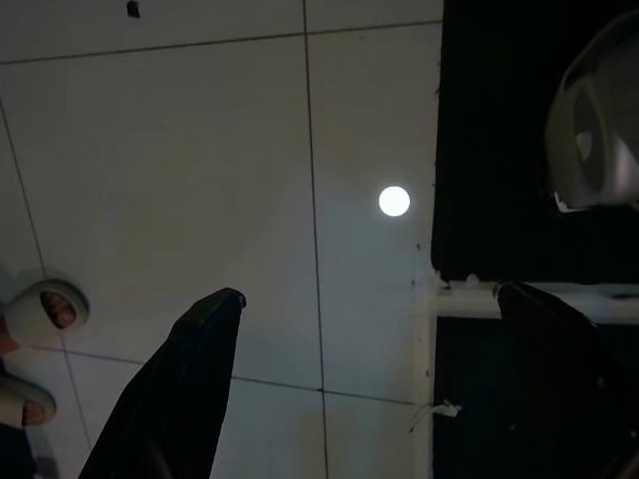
Prompt: Is it the case that the surface at (438, 64) is closer to the camera than the surface at (299, 364)? (yes/no)
Response: yes

Prompt: Find the distance between the surface at (400, 202) and the camera. (Unit: inches) Leave out the unit.
Response: 27.6

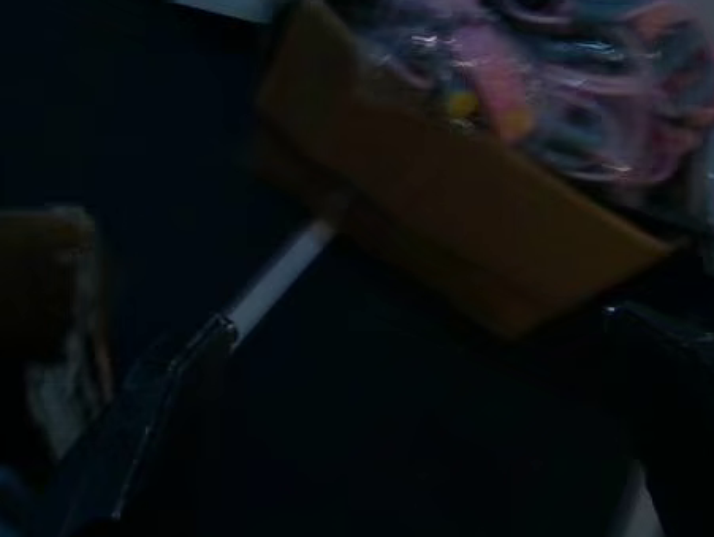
Prompt: Is it the case that the surface at (360, 201) is closer to the camera than the surface at (645, 325)? (yes/no)
Response: no

Prompt: Find the distance between the surface at (670, 125) and the camera. (Unit: inches) Leave out the unit.
Response: 29.6

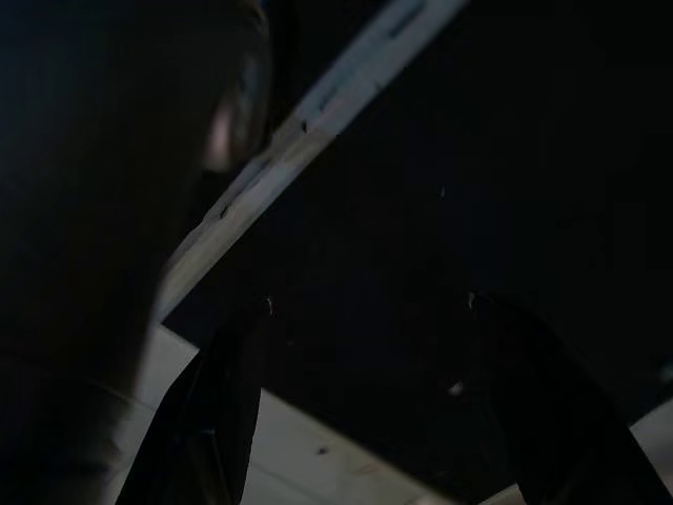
Prompt: Is it the case that the surface at (350, 62) is closer to the camera than the surface at (191, 438)? (yes/no)
Response: no

Prompt: Find the distance between the surface at (406, 26) and the camera. (Unit: inches) Leave out the unit.
Response: 15.7

